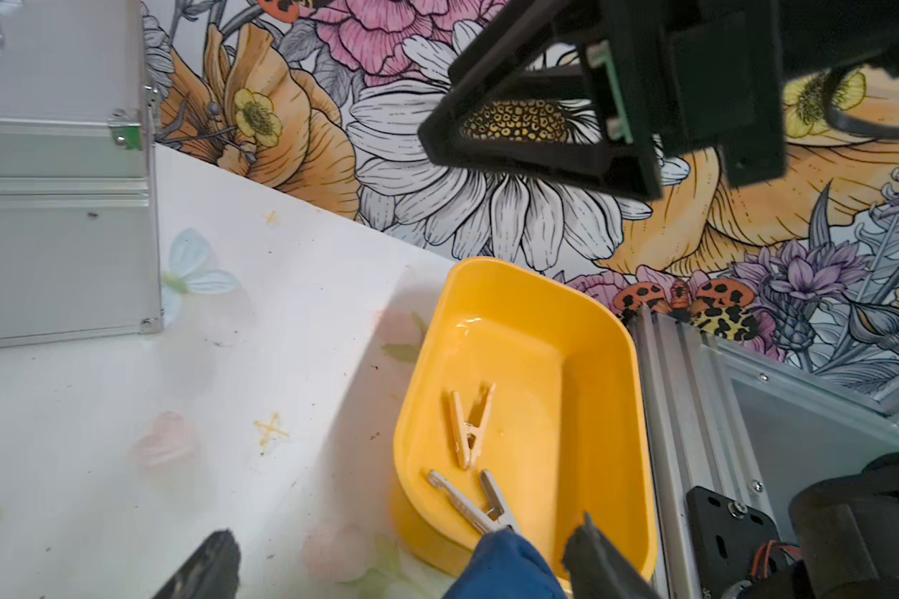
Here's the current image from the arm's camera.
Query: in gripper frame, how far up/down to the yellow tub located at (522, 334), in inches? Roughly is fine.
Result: In the gripper's frame, the vertical correction needed to align with the yellow tub located at (522, 334) is 6 inches down.
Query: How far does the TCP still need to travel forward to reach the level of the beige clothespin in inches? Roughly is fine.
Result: Along the tool axis, the beige clothespin sits beyond the tool tip by 9 inches.
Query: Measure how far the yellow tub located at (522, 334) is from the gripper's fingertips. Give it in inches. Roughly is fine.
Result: From the fingertips, the distance to the yellow tub comes to 15 inches.
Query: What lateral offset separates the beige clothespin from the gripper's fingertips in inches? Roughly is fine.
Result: Seen from the wrist camera, the beige clothespin is offset from the fingertips by 2 inches to the right.
